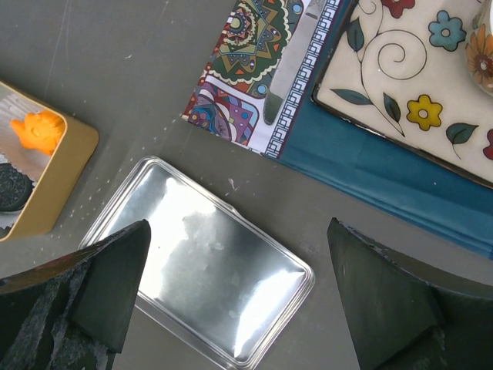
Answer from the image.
Prompt: Judging by the photo, is the flowered plate at <416, 85> left of the gripper fingertips or right of them?
Response: right

Prompt: If someone slid the orange cookie over to the silver lid, would it travel up or down in the frame?
Response: down

Prompt: In the picture, is the flowered plate at <416, 85> further left or further right than the silver lid?
Response: right

Prompt: The silver lid is fixed in place; which horizontal direction should the orange cookie be shifted to reach it?
Response: right

